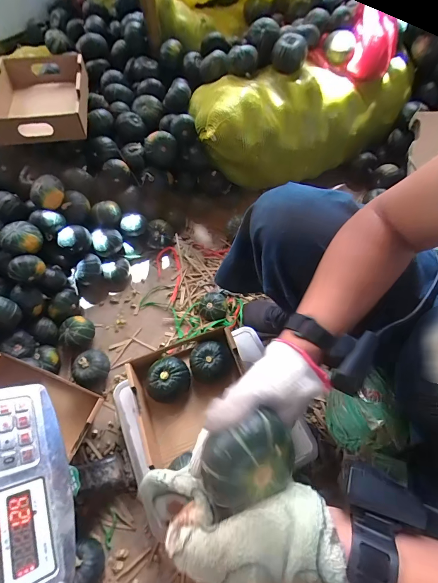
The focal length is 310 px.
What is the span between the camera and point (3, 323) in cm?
65.4

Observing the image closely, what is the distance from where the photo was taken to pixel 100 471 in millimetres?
602

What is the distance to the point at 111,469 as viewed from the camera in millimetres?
610

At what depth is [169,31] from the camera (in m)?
0.986

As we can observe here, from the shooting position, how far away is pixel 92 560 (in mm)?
543

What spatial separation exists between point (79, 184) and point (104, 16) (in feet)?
2.207

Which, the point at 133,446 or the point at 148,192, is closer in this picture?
the point at 133,446

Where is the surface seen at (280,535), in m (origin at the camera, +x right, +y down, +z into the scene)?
(0.052, 0.208, 0.262)

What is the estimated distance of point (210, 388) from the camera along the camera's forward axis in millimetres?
646

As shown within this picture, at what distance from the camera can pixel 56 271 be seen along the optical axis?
773 millimetres

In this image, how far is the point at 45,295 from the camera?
0.747m

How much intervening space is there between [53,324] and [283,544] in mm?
705

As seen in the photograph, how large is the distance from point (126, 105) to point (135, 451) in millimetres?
874

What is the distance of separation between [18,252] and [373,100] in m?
1.106

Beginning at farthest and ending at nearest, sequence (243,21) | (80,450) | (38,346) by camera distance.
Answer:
(243,21) > (38,346) > (80,450)

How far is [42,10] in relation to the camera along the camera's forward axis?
1080mm

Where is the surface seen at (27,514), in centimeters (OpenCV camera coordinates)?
(-22.3, 25.9, 35.7)

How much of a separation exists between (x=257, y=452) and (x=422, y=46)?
1274mm

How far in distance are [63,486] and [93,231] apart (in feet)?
2.004

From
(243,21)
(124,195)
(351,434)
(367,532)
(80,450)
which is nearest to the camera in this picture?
(367,532)

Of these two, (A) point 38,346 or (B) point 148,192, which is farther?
(B) point 148,192

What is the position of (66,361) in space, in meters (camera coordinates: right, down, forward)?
(-0.383, 0.177, 0.771)

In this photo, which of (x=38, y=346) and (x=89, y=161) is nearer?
(x=38, y=346)
